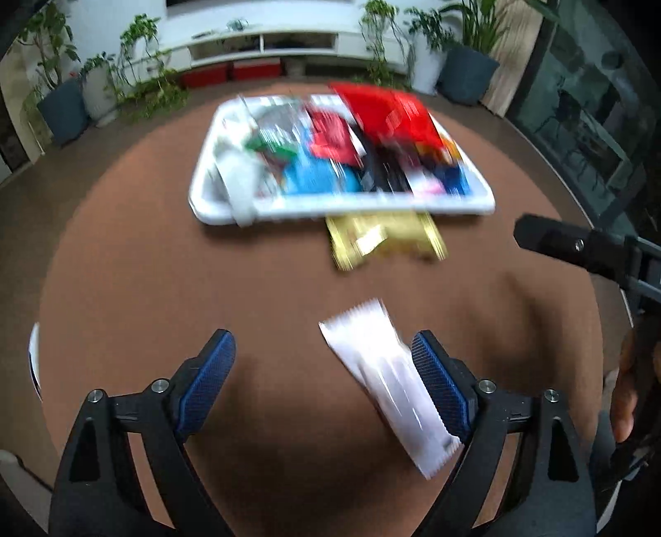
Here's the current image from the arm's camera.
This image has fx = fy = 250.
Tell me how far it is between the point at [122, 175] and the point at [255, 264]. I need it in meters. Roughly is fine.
0.22 m

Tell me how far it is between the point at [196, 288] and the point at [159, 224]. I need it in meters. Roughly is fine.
0.08 m

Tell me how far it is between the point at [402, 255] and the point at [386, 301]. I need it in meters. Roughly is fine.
0.04 m

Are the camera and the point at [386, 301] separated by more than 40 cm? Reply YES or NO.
NO

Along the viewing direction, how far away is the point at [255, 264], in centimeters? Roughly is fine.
17 cm

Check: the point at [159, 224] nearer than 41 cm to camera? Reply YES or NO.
YES

